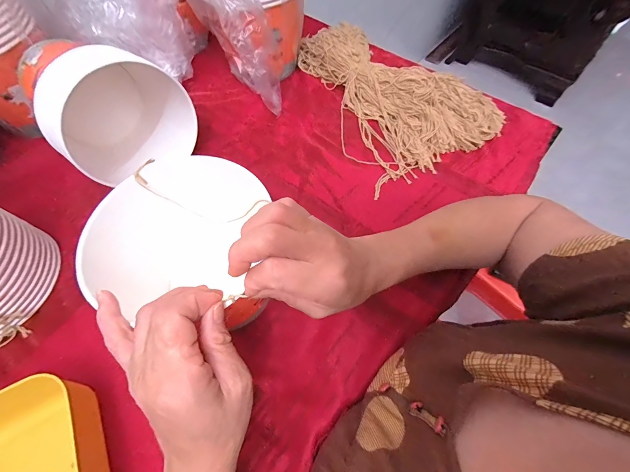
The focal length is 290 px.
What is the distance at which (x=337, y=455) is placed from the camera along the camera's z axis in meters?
0.23

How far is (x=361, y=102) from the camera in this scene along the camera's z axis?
1.667 feet

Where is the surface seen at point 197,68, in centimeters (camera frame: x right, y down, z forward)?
(-22.8, -32.7, 55.6)

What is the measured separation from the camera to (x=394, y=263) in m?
0.26

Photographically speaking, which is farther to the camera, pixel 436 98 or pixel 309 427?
pixel 436 98

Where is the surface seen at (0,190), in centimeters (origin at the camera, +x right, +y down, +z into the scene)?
(-48.0, -7.0, 43.6)

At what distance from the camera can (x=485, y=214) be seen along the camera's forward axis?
0.969ft

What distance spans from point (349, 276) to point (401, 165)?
0.980 feet

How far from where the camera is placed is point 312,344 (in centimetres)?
31.7

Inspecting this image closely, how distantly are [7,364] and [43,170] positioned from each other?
11.43 inches

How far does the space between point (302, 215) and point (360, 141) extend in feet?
1.03

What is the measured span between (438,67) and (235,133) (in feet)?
6.32

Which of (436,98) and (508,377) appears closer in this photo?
(508,377)

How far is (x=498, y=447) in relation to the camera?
167 mm

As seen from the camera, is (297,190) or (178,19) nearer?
(297,190)

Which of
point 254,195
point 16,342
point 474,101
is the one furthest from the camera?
point 474,101

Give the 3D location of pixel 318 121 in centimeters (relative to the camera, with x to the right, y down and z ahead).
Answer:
(0.6, -20.0, 49.9)

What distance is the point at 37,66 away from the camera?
36.8 cm

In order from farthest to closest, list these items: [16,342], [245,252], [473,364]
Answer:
[16,342] > [473,364] > [245,252]

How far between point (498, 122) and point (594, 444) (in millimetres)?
476

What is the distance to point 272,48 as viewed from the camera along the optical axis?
1.564 feet

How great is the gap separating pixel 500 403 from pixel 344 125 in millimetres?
435

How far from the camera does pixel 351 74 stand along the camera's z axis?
51.3cm
